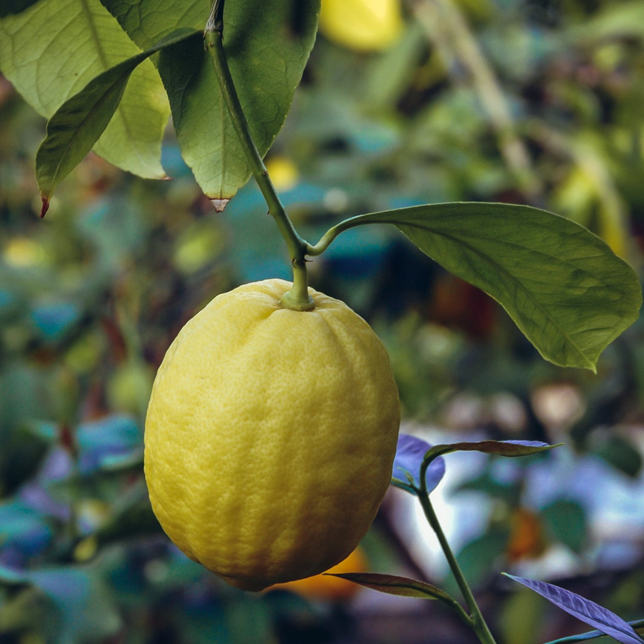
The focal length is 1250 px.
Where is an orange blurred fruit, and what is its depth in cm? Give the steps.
Location: (334, 582)
Opposite edges: (304, 596), (368, 563)
Span in pixels = √((368 − 304)² + (596 − 563)²) = 72 px
Real span ≈ 5.0 cm
Distance from the camera = focal length × real span / span in pixels = 1250 × 5.0 / 72 = 86.8 cm
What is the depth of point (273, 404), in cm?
28.7
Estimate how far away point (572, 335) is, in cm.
30.4
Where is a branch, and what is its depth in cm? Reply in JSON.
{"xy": [440, 24], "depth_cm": 95.6}
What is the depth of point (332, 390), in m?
0.288
